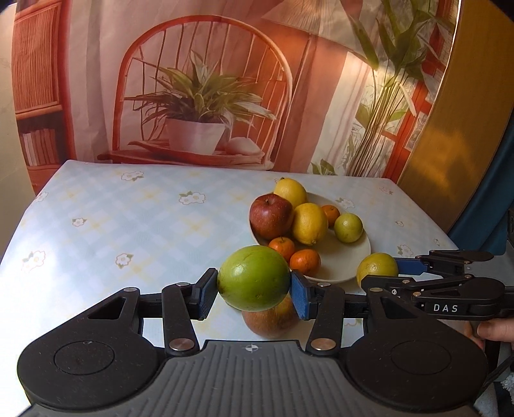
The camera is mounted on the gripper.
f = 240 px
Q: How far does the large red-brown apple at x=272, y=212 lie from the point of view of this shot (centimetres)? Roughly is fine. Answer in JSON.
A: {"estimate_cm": 31}
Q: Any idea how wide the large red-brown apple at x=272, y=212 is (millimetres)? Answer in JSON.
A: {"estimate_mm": 59}
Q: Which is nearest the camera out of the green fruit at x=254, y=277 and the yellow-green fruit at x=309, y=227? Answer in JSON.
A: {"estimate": "green fruit"}
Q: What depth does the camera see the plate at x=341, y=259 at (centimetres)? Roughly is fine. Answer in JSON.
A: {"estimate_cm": 34}
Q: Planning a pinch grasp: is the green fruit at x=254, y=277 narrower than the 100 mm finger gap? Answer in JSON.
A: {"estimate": true}
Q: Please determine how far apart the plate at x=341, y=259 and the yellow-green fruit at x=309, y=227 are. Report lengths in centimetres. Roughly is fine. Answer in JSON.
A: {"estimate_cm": 8}
